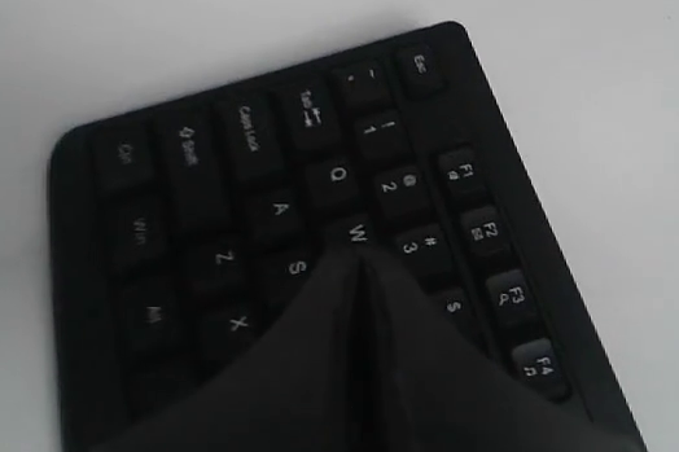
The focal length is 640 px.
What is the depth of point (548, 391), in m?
0.167
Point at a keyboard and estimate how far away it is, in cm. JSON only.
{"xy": [198, 205], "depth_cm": 18.8}
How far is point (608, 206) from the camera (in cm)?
21.0
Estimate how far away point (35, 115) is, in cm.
21.6
